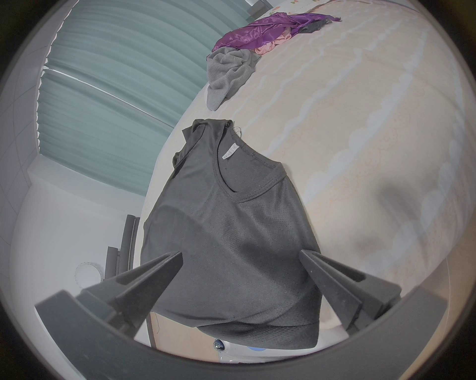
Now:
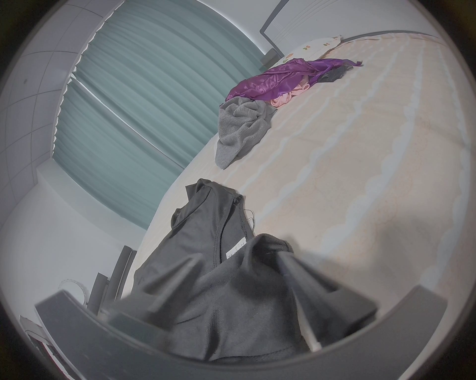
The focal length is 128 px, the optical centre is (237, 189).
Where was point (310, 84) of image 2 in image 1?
[292, 35]
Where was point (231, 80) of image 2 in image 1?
[216, 31]
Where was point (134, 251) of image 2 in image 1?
[138, 217]
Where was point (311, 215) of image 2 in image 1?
[278, 116]
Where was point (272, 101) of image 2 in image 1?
[256, 49]
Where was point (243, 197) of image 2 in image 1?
[232, 121]
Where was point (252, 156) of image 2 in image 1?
[239, 94]
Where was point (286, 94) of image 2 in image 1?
[270, 43]
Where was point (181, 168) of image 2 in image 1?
[171, 127]
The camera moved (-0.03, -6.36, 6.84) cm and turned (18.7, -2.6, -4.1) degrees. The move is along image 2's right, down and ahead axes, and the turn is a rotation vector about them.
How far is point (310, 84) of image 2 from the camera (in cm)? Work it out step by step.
Same point in image 1: (292, 35)
Lens distortion: too large to triangulate
Depth ≈ 27.3 cm
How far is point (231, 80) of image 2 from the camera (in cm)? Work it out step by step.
Same point in image 1: (216, 31)
Lens distortion: too large to triangulate
Depth ≈ 115.8 cm
